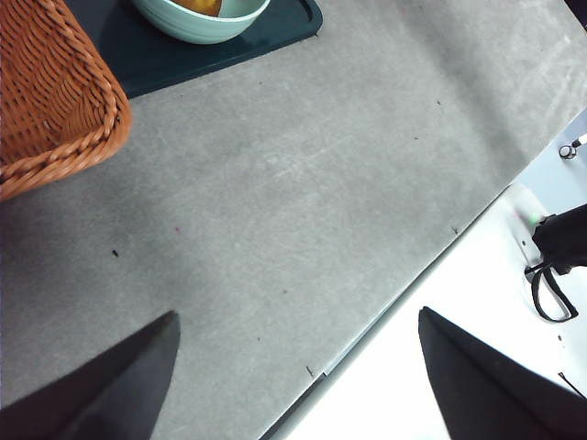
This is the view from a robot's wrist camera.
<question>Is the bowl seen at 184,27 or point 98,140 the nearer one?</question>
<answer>point 98,140</answer>
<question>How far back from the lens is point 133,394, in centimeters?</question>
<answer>about 9.5 centimeters</answer>
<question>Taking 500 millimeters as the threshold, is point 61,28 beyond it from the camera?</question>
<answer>no</answer>
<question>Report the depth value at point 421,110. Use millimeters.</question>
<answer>about 469 millimeters</answer>
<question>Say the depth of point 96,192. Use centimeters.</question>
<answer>about 27.9 centimeters</answer>
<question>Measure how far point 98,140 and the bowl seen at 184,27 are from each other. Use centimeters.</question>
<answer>about 13.3 centimeters</answer>
